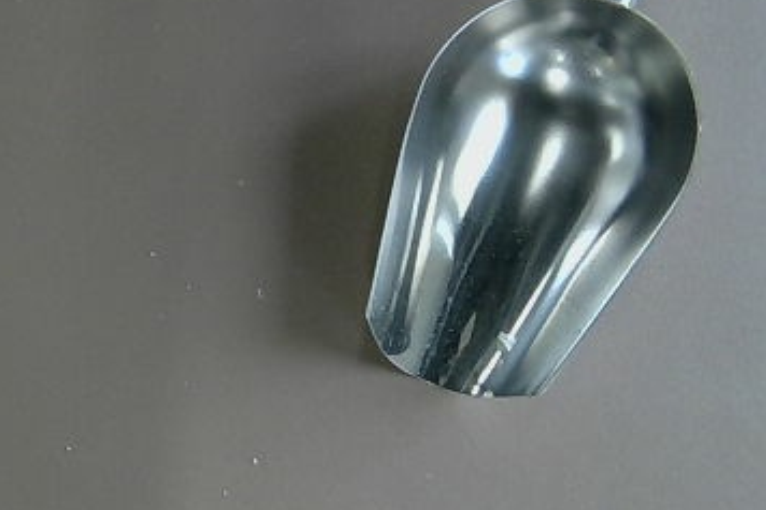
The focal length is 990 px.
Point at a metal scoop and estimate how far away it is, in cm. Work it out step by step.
Position in the image: (551, 130)
Endpoints: (465, 26), (694, 102)
Size in pixels = √((694 - 465)² + (102 - 26)²) = 241 px
Real size ≈ 8.1 cm
Distance = focal length · real size / size in pixels = 990 · 8.1 / 241 = 33.3 cm
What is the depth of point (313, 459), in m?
0.373
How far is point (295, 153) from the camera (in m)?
0.382
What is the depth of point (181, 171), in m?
0.382
